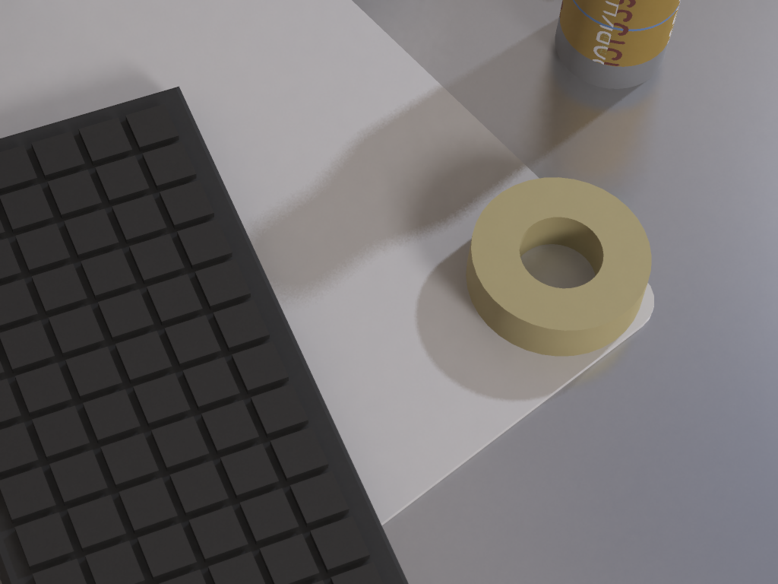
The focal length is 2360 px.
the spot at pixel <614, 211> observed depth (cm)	90.2
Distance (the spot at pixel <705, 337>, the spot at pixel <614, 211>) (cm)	5.9
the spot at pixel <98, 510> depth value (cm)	82.2
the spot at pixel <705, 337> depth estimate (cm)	90.1
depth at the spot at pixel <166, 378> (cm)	85.2
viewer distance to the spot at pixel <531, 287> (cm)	88.1
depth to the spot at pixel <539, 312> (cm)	87.6
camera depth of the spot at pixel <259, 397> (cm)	85.0
